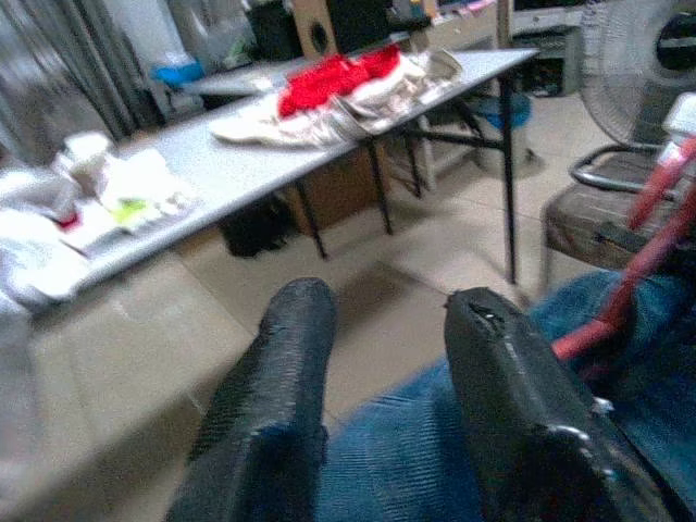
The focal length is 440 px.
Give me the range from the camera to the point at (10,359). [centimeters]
53.3 cm.
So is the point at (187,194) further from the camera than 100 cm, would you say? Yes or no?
No.
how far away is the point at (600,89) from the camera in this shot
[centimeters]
96.6 cm.
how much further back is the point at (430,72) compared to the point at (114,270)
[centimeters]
37.4 cm.
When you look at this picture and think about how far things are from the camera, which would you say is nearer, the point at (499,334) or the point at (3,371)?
The point at (499,334).
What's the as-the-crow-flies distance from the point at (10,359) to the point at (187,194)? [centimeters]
33.4 cm.
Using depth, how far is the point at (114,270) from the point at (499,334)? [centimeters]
63.7 cm.
